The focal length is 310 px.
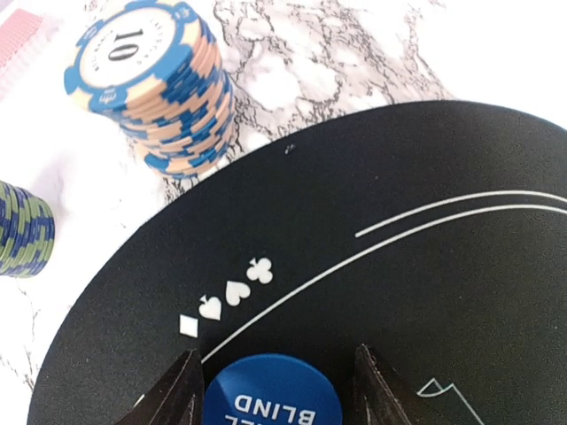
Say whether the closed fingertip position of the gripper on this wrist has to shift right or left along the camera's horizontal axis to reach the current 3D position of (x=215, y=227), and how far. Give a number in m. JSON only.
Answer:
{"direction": "left", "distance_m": 0.023}

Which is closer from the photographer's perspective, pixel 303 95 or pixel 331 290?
pixel 331 290

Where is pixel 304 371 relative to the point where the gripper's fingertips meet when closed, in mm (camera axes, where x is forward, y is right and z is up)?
(-5, 8, 0)

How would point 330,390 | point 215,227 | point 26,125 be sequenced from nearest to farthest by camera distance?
1. point 330,390
2. point 215,227
3. point 26,125

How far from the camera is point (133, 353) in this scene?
97 millimetres

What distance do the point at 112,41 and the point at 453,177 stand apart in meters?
0.128

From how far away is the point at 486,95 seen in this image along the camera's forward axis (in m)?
0.123

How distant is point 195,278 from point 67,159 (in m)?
0.087

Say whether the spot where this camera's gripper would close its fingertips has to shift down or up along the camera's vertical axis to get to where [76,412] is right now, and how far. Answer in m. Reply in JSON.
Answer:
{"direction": "down", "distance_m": 0.033}

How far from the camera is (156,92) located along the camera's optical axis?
2.47 inches

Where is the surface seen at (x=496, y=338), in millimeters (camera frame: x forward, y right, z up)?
(93, 89, -51)

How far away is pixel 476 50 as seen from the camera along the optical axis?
0.131 metres

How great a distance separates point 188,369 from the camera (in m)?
0.079

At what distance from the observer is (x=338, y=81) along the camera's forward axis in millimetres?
126

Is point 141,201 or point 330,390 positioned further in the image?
point 141,201

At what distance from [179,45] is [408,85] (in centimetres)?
10.6

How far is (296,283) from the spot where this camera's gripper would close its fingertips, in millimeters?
29

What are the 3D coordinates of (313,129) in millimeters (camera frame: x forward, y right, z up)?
(117, 15, 32)

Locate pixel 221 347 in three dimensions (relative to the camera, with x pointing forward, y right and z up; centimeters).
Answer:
(9.7, -1.9, -4.7)

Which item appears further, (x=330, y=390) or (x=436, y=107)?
(x=436, y=107)

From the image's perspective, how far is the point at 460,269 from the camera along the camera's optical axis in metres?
0.101

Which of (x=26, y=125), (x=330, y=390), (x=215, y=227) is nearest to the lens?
(x=330, y=390)

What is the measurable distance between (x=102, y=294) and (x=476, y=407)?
0.156 metres

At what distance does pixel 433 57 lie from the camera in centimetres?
12.9

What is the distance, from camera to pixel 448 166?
111 mm

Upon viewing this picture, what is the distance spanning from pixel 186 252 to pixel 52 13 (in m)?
0.221
